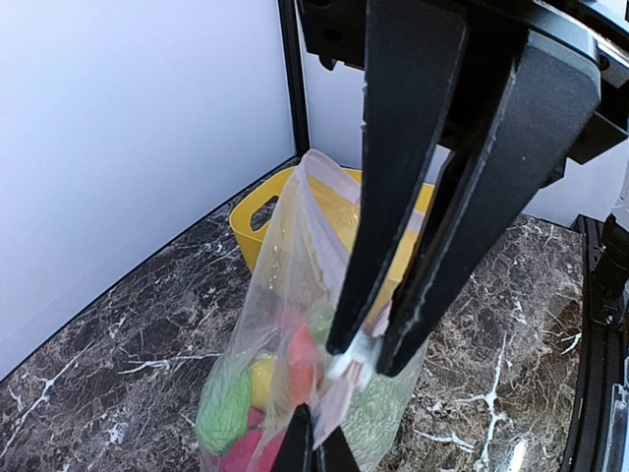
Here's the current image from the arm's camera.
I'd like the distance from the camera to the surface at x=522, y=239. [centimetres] about 52.6 cm
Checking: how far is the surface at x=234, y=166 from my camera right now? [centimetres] about 74.8 cm
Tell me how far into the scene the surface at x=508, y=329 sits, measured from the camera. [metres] about 0.388 m
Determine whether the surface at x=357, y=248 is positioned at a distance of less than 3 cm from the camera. no
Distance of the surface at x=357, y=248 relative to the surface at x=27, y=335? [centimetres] about 63.3 cm
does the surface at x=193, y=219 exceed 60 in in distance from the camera no
